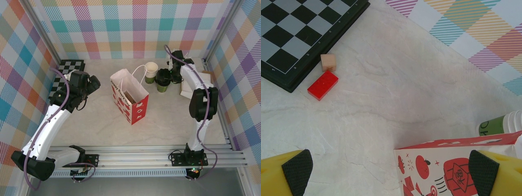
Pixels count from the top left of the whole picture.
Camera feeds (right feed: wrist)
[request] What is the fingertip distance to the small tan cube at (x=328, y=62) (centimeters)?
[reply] Measured at the fingertips, my distance to the small tan cube at (x=328, y=62) is 31.5 centimeters.
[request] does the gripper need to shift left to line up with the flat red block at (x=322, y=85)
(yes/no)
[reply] yes
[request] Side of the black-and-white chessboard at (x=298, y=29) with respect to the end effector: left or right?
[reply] The side of the gripper that the black-and-white chessboard at (x=298, y=29) is on is the left.
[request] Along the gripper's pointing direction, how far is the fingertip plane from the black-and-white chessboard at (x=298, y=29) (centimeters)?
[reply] Along where the gripper points, the separation between its tips and the black-and-white chessboard at (x=298, y=29) is 30.5 centimeters.
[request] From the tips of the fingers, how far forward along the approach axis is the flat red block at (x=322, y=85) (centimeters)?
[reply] Depth-wise, along the approach, the flat red block at (x=322, y=85) lies in front of the fingers by 25.5 centimeters.
